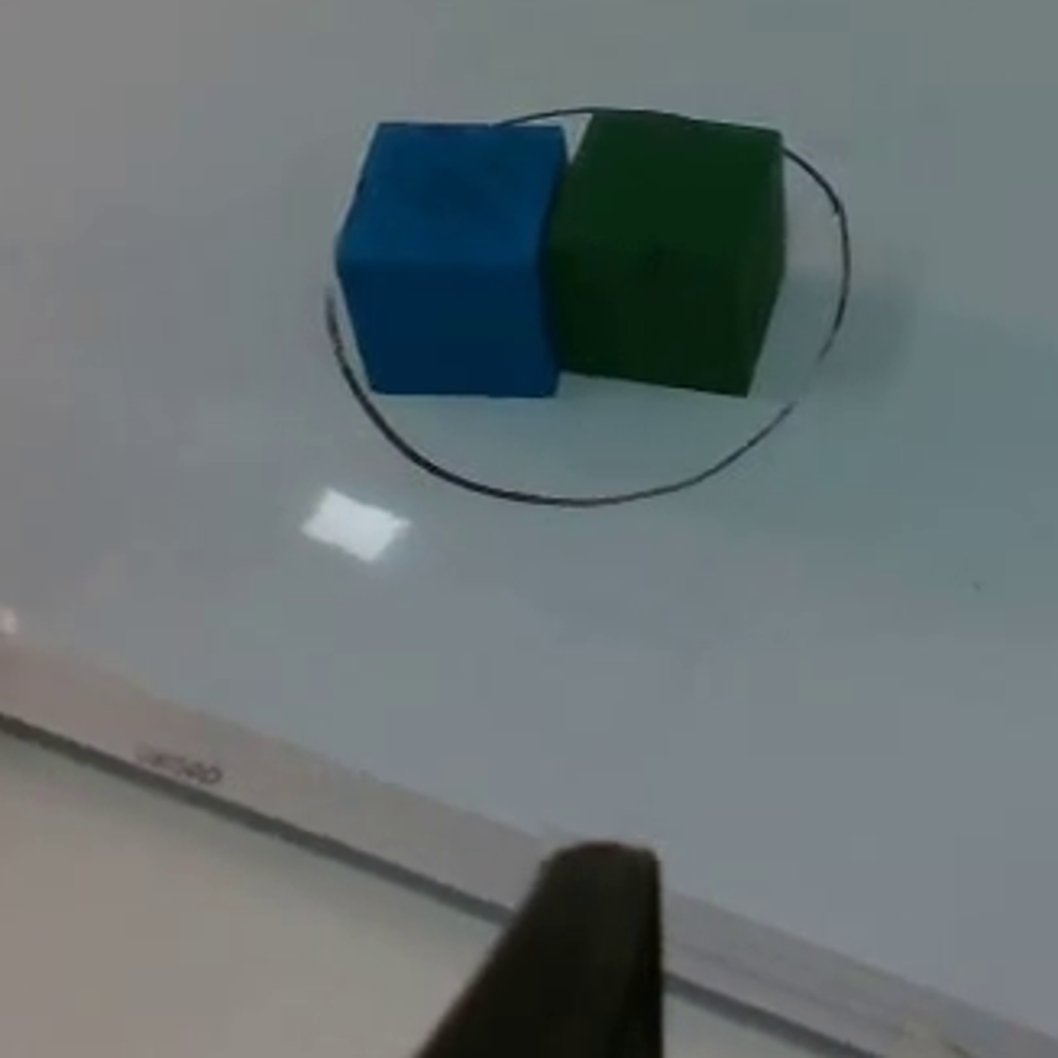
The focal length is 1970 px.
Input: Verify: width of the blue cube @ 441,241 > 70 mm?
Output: no
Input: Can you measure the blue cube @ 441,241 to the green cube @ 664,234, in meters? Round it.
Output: 0.05
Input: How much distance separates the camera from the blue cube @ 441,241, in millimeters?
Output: 468
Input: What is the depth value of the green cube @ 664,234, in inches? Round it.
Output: 18
